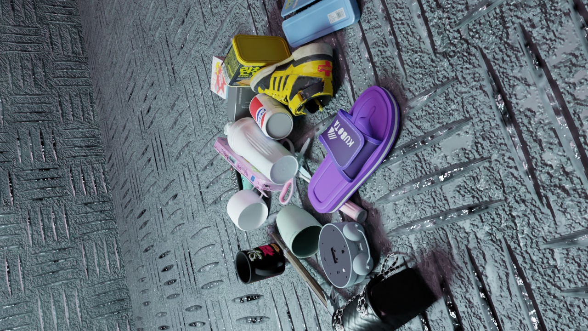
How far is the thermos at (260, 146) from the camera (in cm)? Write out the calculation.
Opposite edges: (228, 122), (291, 178)
Physical size across the line of sight ≈ 19.4 cm
Apparent size = √((291 - 228)² + (178 - 122)²) = 84 px
Focal length ≈ 420 px
Distance = focal length · physical size / apparent size = 420 · 19.4 / 84 = 97.0 cm
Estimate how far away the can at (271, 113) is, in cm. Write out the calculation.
Opposite edges: (255, 95), (287, 136)
Physical size across the line of sight ≈ 11.6 cm
Apparent size = √((287 - 255)² + (136 - 95)²) = 52 px
Distance = focal length · physical size / apparent size = 420 · 11.6 / 52 = 93.7 cm
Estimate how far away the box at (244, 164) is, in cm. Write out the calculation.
Opposite edges: (215, 141), (279, 191)
Physical size across the line of sight ≈ 20.3 cm
Apparent size = √((279 - 215)² + (191 - 141)²) = 81 px
Distance = focal length · physical size / apparent size = 420 · 20.3 / 81 = 105.3 cm
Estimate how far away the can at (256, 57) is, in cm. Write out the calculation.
Opposite edges: (225, 81), (286, 41)
Physical size across the line of sight ≈ 16.3 cm
Apparent size = √((286 - 225)² + (81 - 41)²) = 73 px
Distance = focal length · physical size / apparent size = 420 · 16.3 / 73 = 93.8 cm
